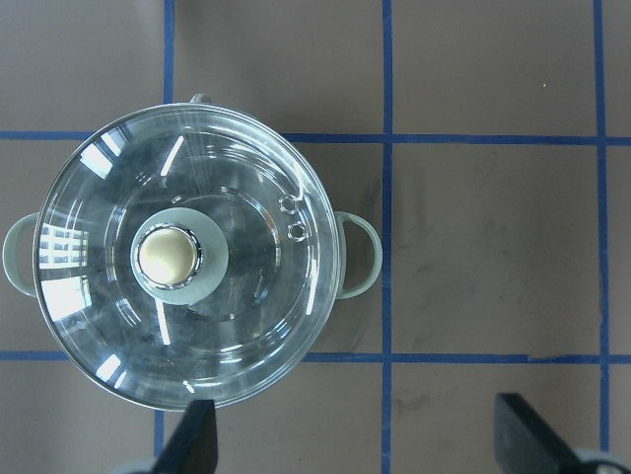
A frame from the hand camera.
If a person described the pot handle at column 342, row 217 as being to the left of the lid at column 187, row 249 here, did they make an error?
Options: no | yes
yes
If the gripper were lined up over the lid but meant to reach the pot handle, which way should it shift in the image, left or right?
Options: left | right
right
